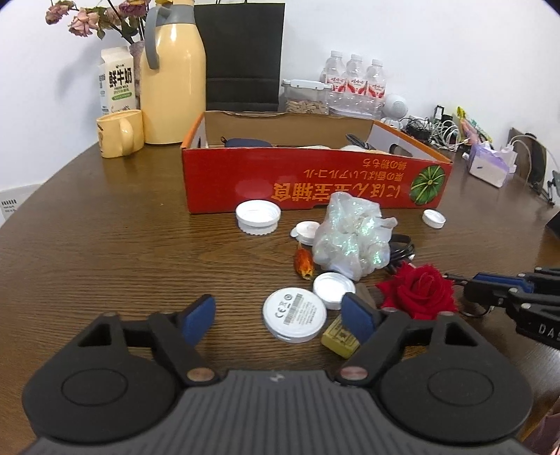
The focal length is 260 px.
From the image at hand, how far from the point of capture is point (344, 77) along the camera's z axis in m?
0.61

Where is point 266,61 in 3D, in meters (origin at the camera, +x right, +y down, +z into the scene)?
(-0.028, -0.399, 0.509)

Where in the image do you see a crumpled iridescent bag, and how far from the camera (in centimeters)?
(351, 238), 17.1 centimeters

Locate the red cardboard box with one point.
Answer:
[315,182]

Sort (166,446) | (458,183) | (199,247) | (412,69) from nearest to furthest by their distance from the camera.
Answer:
(166,446), (199,247), (458,183), (412,69)

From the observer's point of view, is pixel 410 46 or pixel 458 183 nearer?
pixel 458 183

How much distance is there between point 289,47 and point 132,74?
0.41 metres

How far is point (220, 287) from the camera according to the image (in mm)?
185

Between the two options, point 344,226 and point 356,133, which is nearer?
point 344,226

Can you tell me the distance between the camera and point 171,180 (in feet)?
1.07

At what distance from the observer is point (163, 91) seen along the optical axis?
0.40 meters

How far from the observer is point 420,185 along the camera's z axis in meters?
0.29

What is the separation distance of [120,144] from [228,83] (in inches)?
11.49

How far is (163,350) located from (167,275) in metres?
0.13

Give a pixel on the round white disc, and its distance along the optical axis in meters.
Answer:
(295, 313), 0.159 meters

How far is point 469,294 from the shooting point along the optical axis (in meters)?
0.17

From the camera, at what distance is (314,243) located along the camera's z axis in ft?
0.63

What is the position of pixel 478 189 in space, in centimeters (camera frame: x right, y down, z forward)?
(42.0, -9.6, 42.6)

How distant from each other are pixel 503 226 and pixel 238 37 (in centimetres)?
65.1

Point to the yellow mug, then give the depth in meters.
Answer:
[118,133], 0.377 meters

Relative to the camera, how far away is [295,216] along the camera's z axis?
0.27 metres
